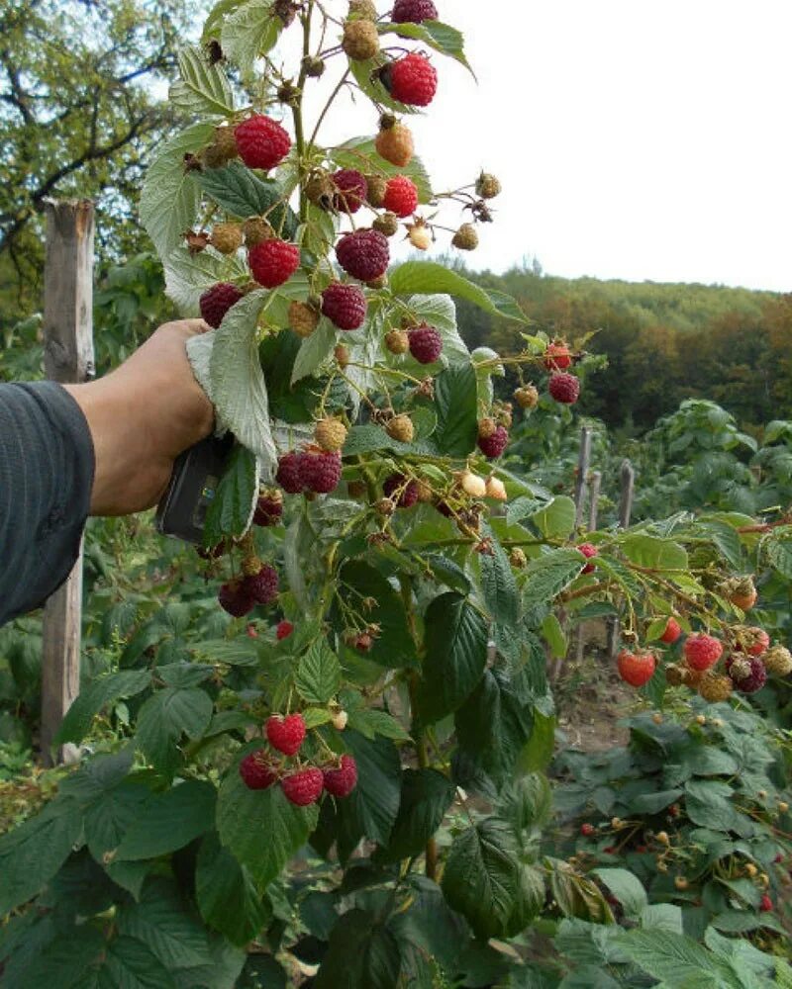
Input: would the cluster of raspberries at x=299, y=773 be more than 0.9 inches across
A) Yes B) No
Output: A
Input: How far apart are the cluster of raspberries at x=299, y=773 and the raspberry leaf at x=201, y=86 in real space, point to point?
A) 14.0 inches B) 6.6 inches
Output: A
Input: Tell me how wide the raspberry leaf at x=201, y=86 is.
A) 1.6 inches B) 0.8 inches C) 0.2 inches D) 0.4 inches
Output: A
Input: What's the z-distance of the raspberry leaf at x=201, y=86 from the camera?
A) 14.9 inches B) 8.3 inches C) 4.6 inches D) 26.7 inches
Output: D
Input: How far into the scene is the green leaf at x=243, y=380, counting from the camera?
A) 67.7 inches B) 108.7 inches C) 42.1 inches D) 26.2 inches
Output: D
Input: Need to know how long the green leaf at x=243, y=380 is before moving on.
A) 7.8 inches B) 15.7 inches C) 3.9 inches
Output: C
